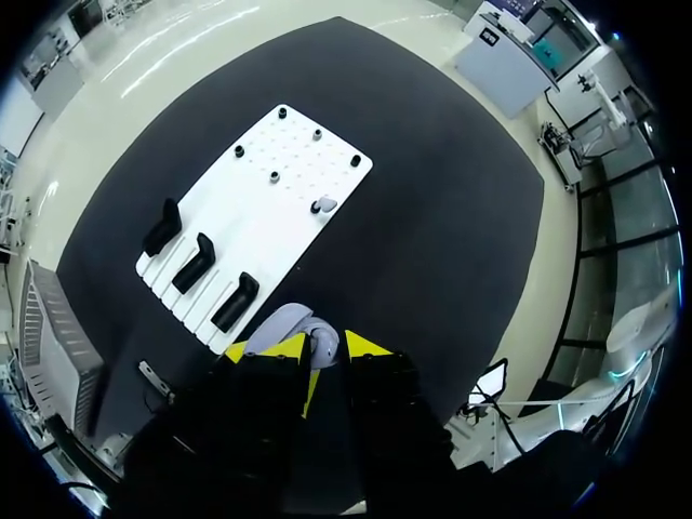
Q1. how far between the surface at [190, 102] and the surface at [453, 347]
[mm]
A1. 542 mm.

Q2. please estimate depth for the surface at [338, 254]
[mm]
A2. 256 mm.

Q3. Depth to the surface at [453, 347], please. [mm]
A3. 265 mm.

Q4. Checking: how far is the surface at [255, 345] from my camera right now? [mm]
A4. 111 mm.

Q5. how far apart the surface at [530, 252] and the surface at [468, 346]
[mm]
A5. 234 mm.

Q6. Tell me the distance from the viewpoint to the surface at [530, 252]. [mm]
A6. 319 mm.

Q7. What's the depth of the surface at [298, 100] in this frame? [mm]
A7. 279 mm.

